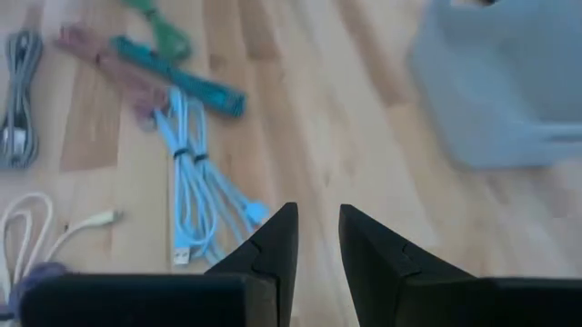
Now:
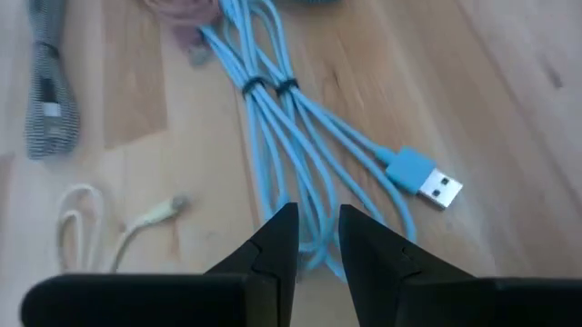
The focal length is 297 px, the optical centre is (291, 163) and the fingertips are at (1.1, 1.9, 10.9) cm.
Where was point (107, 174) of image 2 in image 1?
[58, 190]
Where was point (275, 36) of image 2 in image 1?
[200, 128]
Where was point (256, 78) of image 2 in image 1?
[184, 149]
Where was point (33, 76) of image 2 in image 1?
[7, 110]
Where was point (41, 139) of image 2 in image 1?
[7, 157]
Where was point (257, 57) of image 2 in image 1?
[187, 137]
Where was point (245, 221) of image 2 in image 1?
[161, 232]
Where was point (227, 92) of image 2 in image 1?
[163, 153]
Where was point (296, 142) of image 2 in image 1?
[201, 190]
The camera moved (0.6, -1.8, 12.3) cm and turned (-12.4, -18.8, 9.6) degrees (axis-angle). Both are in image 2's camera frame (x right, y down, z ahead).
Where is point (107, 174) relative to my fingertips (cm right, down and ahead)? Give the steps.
In image 1: (58, 190)
Lens distortion: small
Without the rotation = (58, 190) rotated by (12.4, 18.8, -9.6) degrees = (189, 151)
Parallax in x = 189 - 107 = 82 px
Pixels from centre = 189 - 291 = -102 px
Depth = (focal length * move right - pixels from centre * move ahead) / parallax = (297 * 0.6 - (-102) * 12.3) / 82 = (178.2 - (-1254.6)) / 82 = 1432.8 / 82 = 17.5 cm
Right of the camera = (x - centre x) * depth / focal length = (107 - 291) * 17.5 / 297 = -10.8 cm
Down from the camera = (y - centre y) * depth / focal length = (174 - 163) * 17.5 / 297 = 0.6 cm
Offset = (right, down, depth) - fingertips = (-10.8, 0.6, 17.5) - (1.1, 1.9, 10.9) = (-11.9, -1.3, 6.6) cm
Between the fingers? no
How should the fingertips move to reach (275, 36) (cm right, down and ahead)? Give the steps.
In image 1: (200, 128)
Lens distortion: small
Without the rotation = (200, 128) rotated by (12.4, 18.8, -9.6) degrees = (288, 71)
Parallax in y = 71 - 36 = 35 px
Pixels from centre = 71 - 163 = -92 px
Depth = (focal length * move down - pixels from centre * move ahead) / parallax = (297 * (-1.8) - (-92) * 12.3) / 35 = (-534.6 - (-1131.6)) / 35 = 597 / 35 = 17.1 cm
Right of the camera = (x - centre x) * depth / focal length = (275 - 291) * 17.1 / 297 = -0.9 cm
Down from the camera = (y - centre y) * depth / focal length = (36 - 163) * 17.1 / 297 = -7.3 cm
Offset = (right, down, depth) - fingertips = (-0.9, -7.3, 17.1) - (1.1, 1.9, 10.9) = (-2.0, -9.2, 6.2) cm
Between the fingers? no
